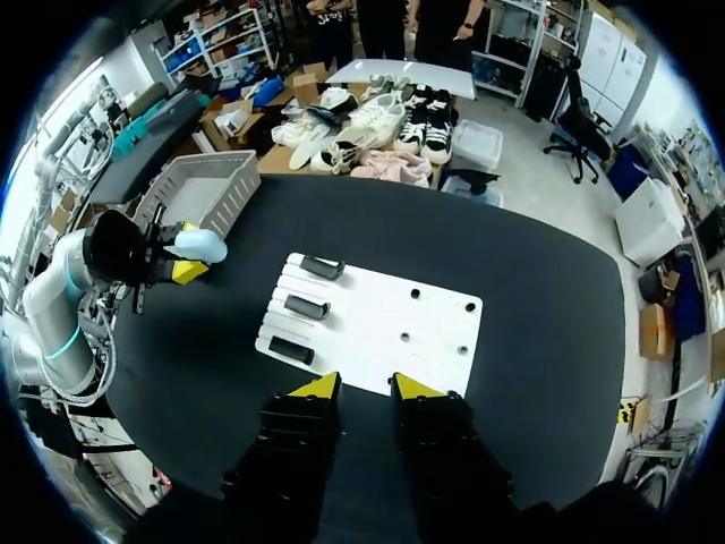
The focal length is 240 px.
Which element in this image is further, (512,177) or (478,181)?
(512,177)

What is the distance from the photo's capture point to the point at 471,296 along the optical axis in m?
0.32

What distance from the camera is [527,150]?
59.67 inches

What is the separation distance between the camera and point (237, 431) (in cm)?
27.5

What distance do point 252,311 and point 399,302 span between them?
0.740 feet

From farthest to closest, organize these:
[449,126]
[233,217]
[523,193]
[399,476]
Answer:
[523,193] > [449,126] > [233,217] > [399,476]

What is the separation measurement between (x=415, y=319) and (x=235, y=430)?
1.058ft

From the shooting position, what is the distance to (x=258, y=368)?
310 millimetres

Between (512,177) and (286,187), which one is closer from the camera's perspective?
(286,187)

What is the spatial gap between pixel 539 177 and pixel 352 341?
198.8 cm

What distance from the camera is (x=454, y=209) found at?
15.12 inches

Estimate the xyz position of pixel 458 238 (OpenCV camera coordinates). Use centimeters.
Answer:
(14.7, -7.5, 36.3)

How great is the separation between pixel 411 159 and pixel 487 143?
901mm

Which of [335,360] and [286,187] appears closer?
[335,360]

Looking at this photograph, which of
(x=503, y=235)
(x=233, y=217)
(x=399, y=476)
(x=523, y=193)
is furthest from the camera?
(x=523, y=193)

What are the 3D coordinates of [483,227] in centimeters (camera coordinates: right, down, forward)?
(19.9, -9.9, 36.9)

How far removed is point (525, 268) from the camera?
337 mm

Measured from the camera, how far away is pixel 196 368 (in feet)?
1.02

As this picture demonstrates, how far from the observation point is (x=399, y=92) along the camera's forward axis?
846mm

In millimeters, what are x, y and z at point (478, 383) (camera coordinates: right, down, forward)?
(152, 136, 282)

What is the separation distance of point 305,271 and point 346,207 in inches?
5.32

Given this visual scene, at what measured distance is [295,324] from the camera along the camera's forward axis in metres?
0.32

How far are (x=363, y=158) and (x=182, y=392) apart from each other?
2.630ft
